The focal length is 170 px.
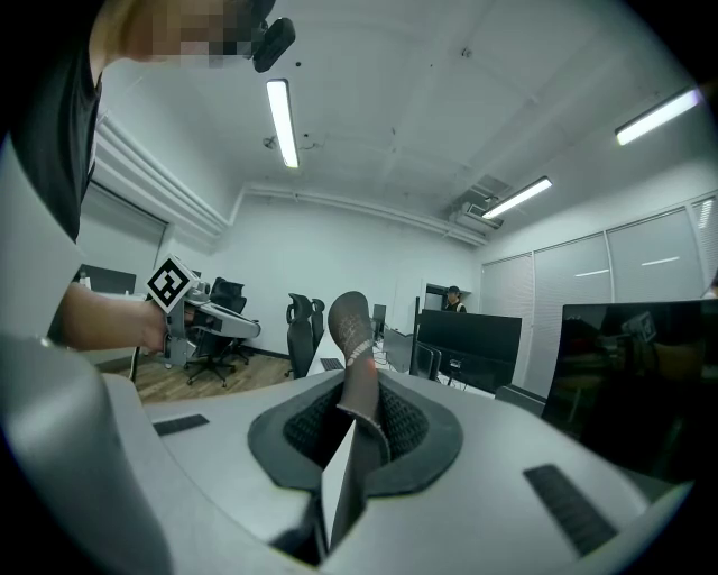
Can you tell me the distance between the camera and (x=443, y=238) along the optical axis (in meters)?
3.325

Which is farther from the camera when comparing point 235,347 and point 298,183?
point 298,183

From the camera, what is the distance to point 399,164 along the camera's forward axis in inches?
95.05

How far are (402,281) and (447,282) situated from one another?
1.006 metres

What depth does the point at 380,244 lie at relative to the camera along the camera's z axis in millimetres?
3074

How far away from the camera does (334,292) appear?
9.340 feet

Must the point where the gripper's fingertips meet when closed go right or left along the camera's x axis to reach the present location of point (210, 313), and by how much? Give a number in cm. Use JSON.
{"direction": "left", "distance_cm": 22.4}

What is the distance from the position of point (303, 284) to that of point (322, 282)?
0.327 meters

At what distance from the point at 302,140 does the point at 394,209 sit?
1.857 meters

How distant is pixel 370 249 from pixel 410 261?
78.9 centimetres

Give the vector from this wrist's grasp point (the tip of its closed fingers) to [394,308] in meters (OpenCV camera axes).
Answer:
(0.600, 0.365, 2.894)

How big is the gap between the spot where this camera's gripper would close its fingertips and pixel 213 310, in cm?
25.5

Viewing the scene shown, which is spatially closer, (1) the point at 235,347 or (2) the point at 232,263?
(1) the point at 235,347

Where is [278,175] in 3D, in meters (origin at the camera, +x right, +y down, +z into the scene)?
(-1.586, -2.098, 2.716)

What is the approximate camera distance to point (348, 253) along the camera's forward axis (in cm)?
295.0

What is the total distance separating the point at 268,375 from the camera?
2012 mm

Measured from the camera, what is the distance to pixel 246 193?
249.1cm

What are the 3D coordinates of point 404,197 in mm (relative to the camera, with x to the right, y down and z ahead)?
(863, -1772, 3119)

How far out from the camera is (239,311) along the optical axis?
1744mm

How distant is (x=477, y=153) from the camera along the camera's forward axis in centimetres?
188.4

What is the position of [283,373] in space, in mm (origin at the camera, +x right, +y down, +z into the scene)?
(-1143, 1290, 2176)

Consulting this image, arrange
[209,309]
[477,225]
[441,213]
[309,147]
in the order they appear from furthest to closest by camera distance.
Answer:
[441,213]
[477,225]
[309,147]
[209,309]

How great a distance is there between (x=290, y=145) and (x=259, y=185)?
1306mm

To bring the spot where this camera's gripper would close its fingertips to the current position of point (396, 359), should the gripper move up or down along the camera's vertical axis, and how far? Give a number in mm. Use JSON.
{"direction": "down", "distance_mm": 489}

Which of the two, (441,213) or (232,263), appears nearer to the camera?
(232,263)

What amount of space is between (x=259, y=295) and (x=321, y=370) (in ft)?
7.491

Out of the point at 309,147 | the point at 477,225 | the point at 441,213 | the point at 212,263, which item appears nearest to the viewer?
the point at 309,147
